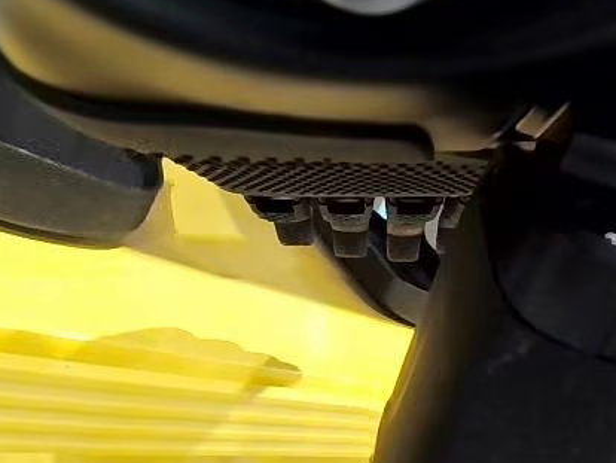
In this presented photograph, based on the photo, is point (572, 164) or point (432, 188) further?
point (432, 188)

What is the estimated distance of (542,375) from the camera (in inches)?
2.28

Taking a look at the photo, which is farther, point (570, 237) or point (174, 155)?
point (174, 155)

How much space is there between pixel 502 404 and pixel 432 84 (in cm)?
4.6

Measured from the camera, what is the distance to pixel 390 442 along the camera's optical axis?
0.260ft

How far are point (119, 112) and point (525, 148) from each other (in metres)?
0.06

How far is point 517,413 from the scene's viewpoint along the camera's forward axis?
6.1 cm

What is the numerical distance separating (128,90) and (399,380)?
0.06 m

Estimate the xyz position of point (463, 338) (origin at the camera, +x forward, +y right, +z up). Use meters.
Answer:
(0.064, 0.023, -0.016)

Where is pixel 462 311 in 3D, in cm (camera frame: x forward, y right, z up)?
(6.5, 2.3, -1.2)

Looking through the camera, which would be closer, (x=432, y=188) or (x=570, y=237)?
(x=570, y=237)

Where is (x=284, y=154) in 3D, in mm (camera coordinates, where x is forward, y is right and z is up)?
(74, -3, 12)

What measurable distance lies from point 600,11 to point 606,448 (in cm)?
5.8

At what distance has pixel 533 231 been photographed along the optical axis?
56 millimetres

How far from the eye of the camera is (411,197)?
0.09 meters

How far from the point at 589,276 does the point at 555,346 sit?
0.036ft

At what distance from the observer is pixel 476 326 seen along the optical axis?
62 mm

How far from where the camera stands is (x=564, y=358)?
0.06m

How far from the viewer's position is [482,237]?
62mm

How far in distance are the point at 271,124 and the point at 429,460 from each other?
0.06m

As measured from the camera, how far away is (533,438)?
6.1 cm
